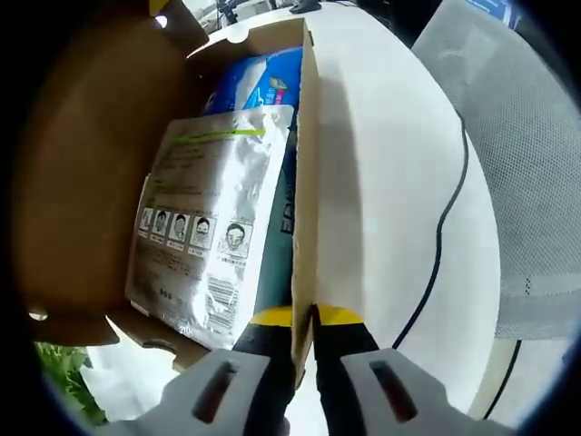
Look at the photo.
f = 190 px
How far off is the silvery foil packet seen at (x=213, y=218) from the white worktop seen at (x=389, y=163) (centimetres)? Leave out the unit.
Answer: 14.3
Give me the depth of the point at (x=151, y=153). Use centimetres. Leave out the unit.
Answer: 12.6
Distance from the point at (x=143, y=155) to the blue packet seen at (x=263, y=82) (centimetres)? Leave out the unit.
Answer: 12.1
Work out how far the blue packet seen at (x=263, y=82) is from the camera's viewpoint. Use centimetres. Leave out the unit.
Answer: 12.3
